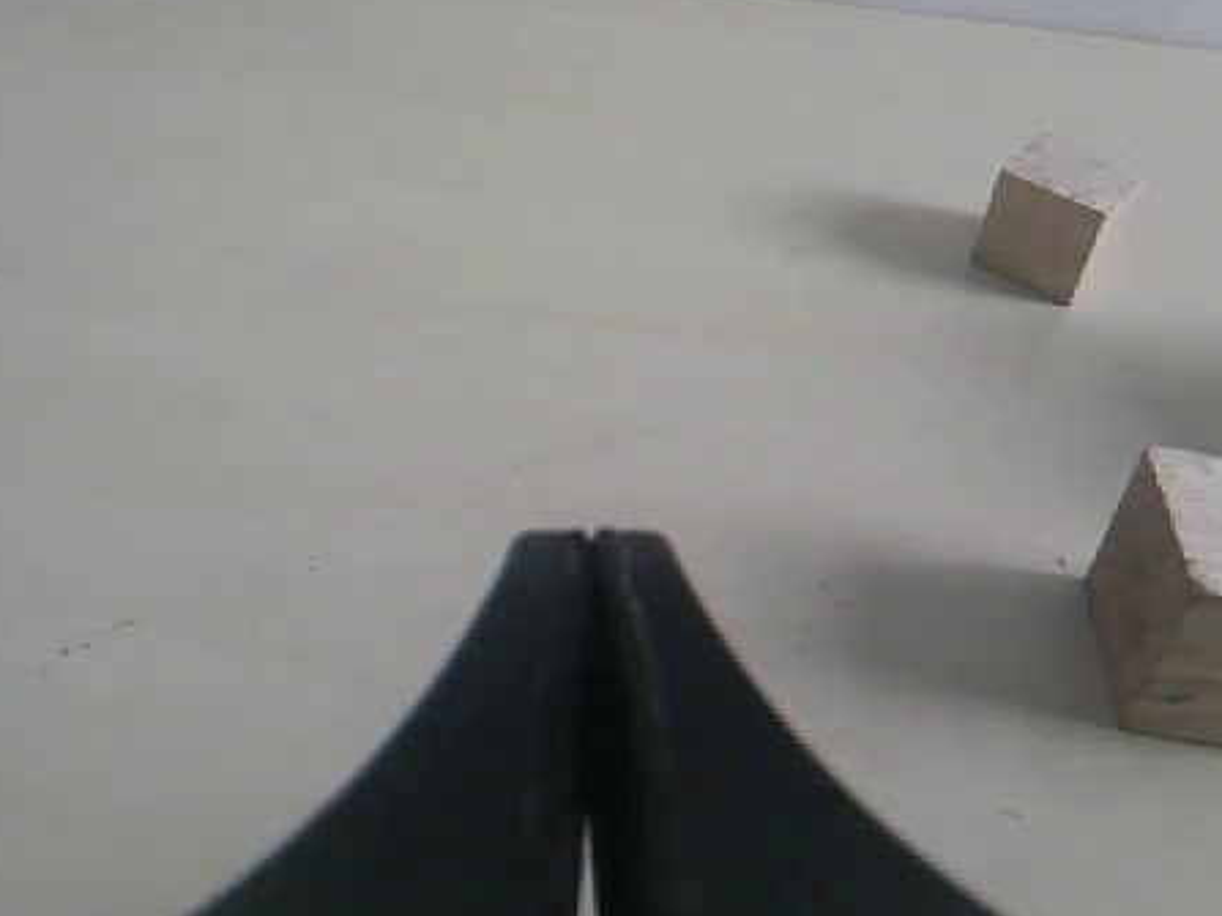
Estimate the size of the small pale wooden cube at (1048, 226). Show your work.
Real span ~ 5.2 cm
Opposite edges: (1022, 286), (1082, 151)
Span in the image = sqrt((1082 - 1022)**2 + (286 - 151)**2) = 148 px
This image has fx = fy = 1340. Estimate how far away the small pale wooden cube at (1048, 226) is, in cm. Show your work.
Depth = focal length * real span / span in the image = 1340 * 5.2 / 148 = 47.1 cm
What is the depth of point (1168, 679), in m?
0.318
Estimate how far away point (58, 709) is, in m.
0.305
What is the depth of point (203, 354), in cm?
40.8
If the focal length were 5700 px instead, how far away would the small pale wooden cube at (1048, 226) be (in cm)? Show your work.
Depth = focal length * real span / span in the image = 5700 * 5.2 / 148 = 200.3 cm
